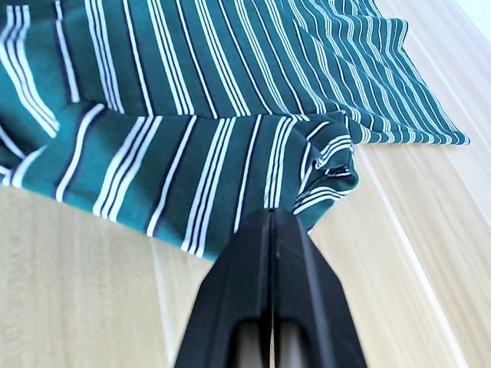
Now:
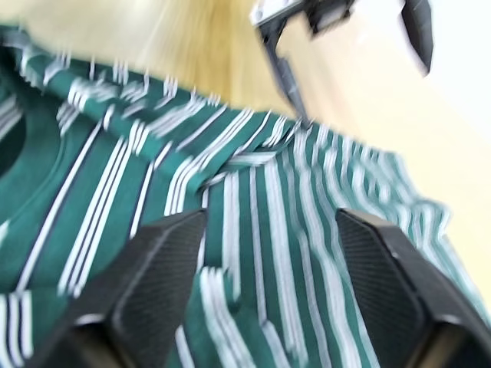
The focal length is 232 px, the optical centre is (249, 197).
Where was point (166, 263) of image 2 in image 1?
on the gripper
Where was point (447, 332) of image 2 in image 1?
on the gripper
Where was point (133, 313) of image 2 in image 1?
on the gripper
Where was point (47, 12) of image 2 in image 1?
out of view
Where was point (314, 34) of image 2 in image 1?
out of view
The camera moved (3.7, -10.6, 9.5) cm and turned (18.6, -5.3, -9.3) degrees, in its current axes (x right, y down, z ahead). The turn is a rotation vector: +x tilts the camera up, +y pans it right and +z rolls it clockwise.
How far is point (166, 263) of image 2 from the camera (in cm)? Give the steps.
Match in image 1: it moves with the camera, so can't triangulate
Estimated depth ≈ 6.8 cm
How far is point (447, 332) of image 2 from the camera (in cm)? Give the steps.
Match in image 1: it moves with the camera, so can't triangulate
Estimated depth ≈ 4.9 cm
